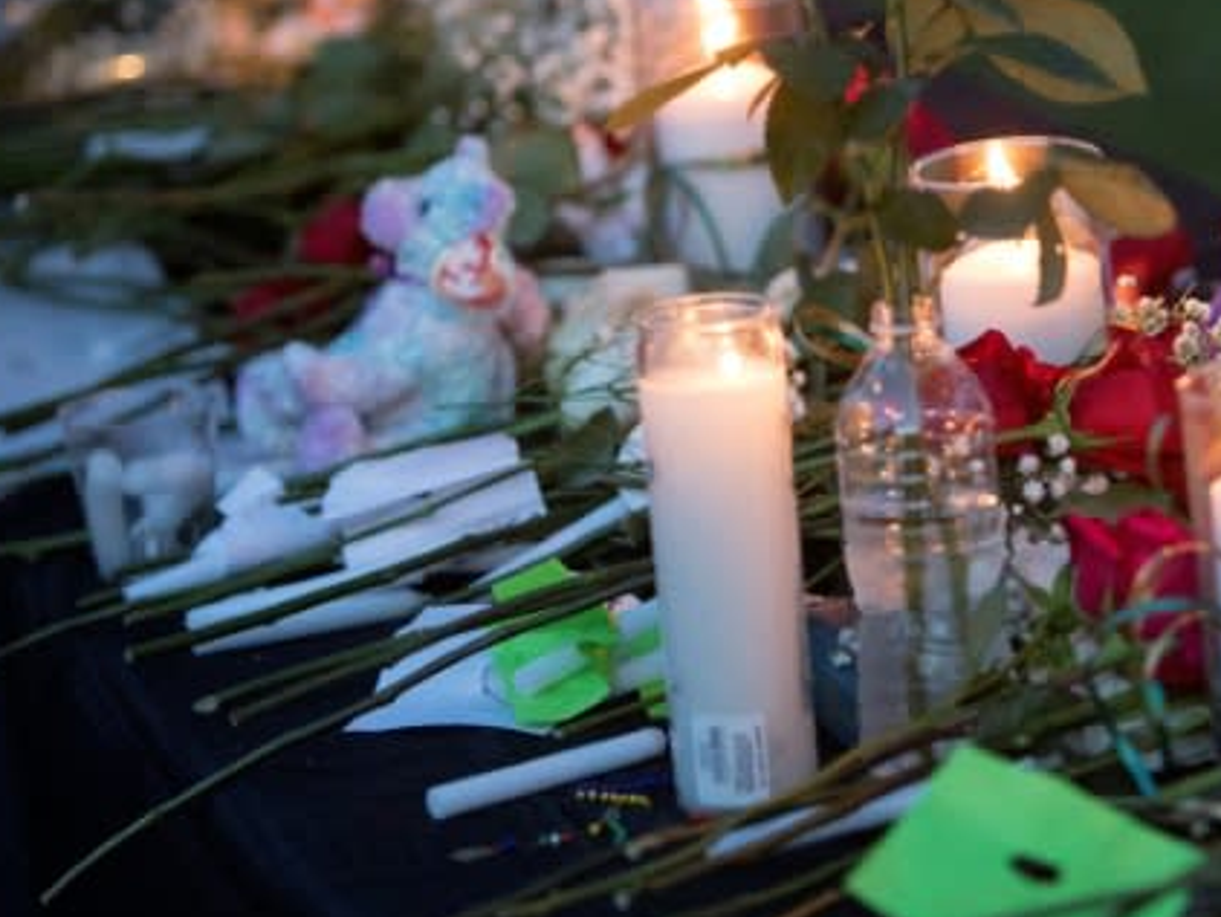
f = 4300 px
[request] From the camera, how far is the glass candle holder at pixel (727, 545)? Roughly is fine.
[reply] Roughly 1.7 m.
[request] Could you work out the distance between the green index card at pixel (1022, 872) and the glass candle holder at pixel (727, 545)? Roughly is fine.
[reply] Roughly 0.2 m in a straight line.
[request] From where the camera sits, does the green index card at pixel (1022, 872) lie nearer than the spot at pixel (232, 172)? Yes or no?
[reply] Yes
[request] How much distance separates the camera from the spot at pixel (328, 649)? Roughly is fine.
[reply] 1.9 m, roughly.
[request] Depth reading at the clear plastic bottle? Roughly is fine.
[reply] I'd say 1.7 m.
[request] Ranking the spot at pixel (154, 24) and the spot at pixel (684, 536) by distance from the camera, which comes out farther?
[reply] It would be the spot at pixel (154, 24).
[request] How far apart, point to point, are the clear plastic bottle at pixel (918, 519) and the spot at pixel (232, 172)? Roughly is fine.
[reply] Roughly 0.9 m.
